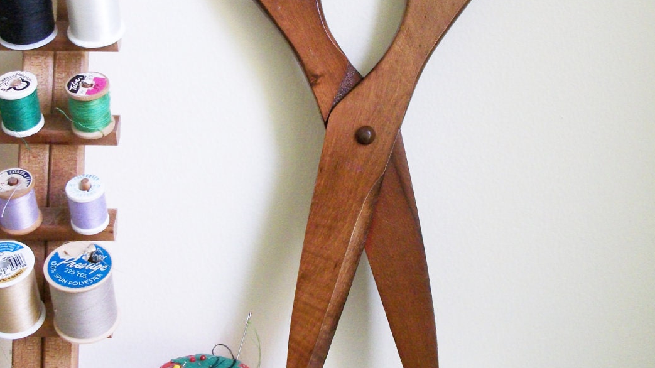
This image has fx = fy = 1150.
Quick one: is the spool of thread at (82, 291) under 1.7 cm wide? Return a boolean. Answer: False
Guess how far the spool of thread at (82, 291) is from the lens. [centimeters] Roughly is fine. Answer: 63
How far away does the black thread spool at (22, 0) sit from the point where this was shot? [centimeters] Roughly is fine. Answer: 60
